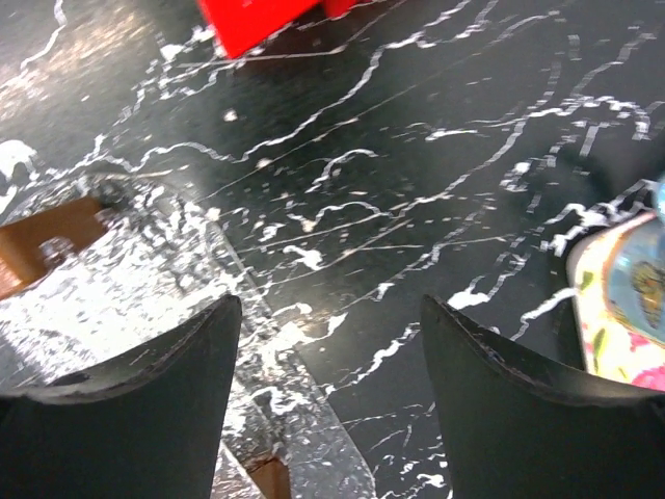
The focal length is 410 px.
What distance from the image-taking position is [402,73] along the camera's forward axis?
205mm

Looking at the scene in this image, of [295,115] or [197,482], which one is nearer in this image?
[197,482]

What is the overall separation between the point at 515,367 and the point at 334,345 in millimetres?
167

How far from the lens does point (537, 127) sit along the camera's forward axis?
228 millimetres

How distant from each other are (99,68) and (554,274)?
27.5 centimetres

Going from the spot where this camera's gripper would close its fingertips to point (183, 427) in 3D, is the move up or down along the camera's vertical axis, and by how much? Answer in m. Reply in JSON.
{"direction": "down", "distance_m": 0.020}

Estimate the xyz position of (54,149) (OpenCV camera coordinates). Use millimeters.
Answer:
(-129, -48, 184)

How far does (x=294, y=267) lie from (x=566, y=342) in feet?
0.641

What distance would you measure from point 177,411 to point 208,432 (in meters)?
0.026

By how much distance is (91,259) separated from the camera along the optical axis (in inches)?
7.87

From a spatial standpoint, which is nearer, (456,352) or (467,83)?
(456,352)

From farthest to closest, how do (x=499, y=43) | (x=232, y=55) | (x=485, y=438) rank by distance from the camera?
(x=499, y=43) > (x=232, y=55) > (x=485, y=438)

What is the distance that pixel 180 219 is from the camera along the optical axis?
0.667 feet

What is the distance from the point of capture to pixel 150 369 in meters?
0.082

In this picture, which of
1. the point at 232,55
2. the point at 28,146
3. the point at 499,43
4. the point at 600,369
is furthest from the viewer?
the point at 600,369

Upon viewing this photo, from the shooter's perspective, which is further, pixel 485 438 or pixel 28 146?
pixel 28 146

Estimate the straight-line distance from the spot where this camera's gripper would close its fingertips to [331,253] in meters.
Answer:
0.078

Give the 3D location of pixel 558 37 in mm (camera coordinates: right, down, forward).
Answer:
(119, -116, 216)

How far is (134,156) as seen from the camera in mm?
192

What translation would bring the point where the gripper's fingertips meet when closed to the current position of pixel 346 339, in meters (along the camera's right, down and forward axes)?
(0.008, 0.031, 0.092)

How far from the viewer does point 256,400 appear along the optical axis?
240 millimetres

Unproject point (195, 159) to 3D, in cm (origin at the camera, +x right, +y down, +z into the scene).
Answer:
(-6.9, -4.6, 19.8)

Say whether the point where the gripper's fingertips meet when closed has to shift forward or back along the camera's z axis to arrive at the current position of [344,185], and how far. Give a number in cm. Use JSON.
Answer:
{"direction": "forward", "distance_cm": 6.6}

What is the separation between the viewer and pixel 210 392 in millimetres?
112

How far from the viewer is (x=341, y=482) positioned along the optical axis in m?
0.270

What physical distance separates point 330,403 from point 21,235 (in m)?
0.187

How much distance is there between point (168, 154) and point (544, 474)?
0.629 ft
